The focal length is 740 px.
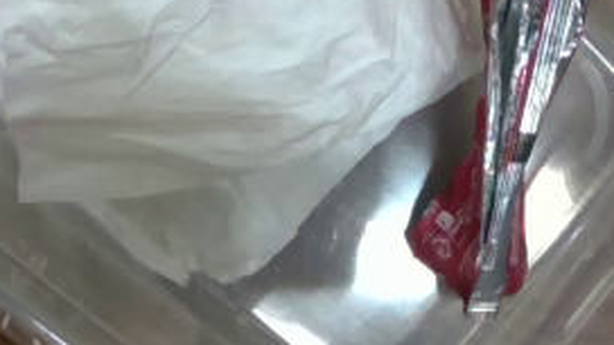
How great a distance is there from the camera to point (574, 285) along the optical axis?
27.8cm

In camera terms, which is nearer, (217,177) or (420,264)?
(217,177)

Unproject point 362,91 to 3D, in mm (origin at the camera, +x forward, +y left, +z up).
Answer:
(233, -18, 26)

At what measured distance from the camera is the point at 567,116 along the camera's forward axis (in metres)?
0.27

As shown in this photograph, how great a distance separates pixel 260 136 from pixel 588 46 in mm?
133

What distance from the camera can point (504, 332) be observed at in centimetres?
27.7

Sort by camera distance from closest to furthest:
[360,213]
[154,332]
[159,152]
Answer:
[159,152], [154,332], [360,213]

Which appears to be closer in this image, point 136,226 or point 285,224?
point 136,226

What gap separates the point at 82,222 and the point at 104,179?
0.04 meters

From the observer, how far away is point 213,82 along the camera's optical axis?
0.741 ft

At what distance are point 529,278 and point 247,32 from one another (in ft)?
0.47

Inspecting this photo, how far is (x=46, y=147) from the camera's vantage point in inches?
8.18

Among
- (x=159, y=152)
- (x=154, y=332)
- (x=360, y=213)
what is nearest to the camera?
(x=159, y=152)

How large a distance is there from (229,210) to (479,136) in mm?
83

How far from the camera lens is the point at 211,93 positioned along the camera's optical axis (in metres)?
0.23

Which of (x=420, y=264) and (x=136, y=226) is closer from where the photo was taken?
(x=136, y=226)

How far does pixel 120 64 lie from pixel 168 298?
0.272 feet

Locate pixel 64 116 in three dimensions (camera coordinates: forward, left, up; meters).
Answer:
(0.217, 0.069, 0.016)

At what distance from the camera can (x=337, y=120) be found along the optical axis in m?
0.23

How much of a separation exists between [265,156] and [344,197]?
0.163 feet

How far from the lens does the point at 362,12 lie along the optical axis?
230 mm

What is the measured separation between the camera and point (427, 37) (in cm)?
23.7

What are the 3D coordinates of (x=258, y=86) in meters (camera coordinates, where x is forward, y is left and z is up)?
(0.227, 0.014, 0.026)
